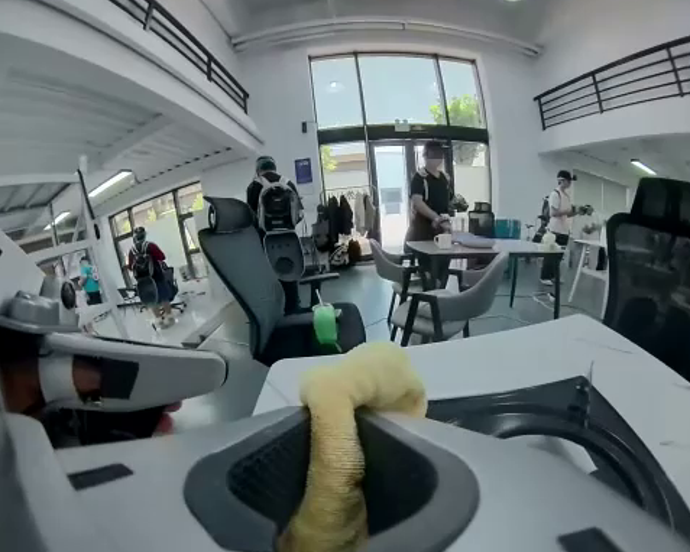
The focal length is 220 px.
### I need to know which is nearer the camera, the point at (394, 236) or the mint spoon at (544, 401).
not in this picture

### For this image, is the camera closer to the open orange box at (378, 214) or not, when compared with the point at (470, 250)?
not in view

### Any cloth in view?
yes

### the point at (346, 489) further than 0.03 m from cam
yes

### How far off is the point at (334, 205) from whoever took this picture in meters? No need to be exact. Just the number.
3.8

